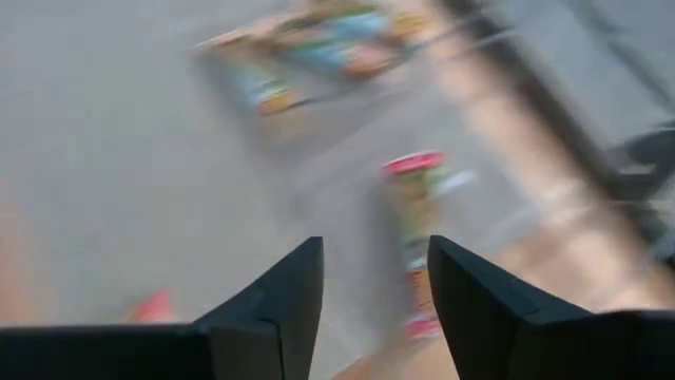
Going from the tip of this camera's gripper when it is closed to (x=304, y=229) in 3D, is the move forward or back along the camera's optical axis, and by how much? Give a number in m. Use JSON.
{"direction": "forward", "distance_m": 0.157}

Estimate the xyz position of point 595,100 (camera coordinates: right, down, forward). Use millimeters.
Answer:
(231, -83, 312)

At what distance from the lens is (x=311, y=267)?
3.29 inches

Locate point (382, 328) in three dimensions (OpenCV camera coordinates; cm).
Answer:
(2.8, 10.1, 25.0)

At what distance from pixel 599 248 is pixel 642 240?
0.130 ft

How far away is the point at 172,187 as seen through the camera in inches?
10.54

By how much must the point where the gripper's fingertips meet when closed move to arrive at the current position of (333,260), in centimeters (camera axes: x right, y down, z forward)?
(-1.8, 3.4, 15.2)

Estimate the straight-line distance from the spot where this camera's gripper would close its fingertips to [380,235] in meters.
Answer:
0.162

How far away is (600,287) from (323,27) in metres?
0.319

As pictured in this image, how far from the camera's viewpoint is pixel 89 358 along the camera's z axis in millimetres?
36

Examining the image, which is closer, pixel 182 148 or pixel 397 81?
pixel 182 148

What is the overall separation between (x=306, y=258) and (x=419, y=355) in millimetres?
199

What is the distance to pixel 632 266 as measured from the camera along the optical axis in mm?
277

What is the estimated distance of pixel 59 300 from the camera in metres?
0.240

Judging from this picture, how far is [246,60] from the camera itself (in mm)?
300

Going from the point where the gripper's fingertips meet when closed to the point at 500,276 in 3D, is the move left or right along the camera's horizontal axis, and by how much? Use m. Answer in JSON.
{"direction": "right", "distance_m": 0.023}

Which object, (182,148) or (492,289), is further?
(182,148)

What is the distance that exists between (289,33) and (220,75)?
0.239ft

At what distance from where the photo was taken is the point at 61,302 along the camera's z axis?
0.785 feet

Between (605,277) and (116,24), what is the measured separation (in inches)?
18.57

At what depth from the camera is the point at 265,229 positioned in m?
0.264

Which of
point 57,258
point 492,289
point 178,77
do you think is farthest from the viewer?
point 178,77

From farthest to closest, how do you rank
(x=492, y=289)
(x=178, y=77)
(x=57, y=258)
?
1. (x=178, y=77)
2. (x=57, y=258)
3. (x=492, y=289)

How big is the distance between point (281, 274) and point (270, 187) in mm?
202

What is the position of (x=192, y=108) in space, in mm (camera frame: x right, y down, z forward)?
(-128, -70, 288)

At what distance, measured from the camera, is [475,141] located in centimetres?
29.8

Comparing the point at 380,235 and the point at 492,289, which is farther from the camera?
the point at 380,235
